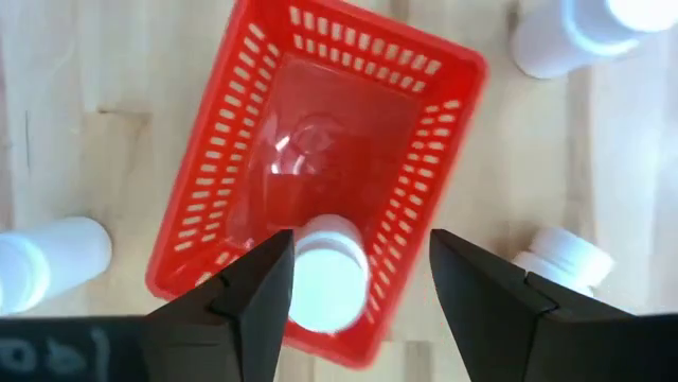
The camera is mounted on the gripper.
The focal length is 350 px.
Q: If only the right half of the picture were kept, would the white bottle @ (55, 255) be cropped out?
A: yes
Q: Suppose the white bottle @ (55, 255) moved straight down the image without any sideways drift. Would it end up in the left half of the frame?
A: yes
